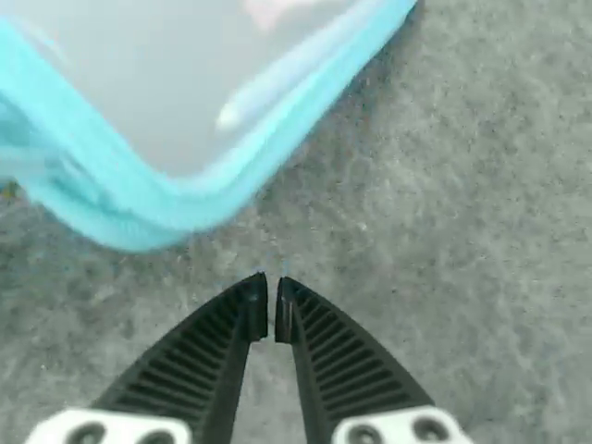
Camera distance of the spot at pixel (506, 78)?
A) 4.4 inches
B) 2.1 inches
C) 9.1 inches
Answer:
C
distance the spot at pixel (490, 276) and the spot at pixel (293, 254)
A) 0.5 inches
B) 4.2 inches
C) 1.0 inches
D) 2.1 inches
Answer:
B
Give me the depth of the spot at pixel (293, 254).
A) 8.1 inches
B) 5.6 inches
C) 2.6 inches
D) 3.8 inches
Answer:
A
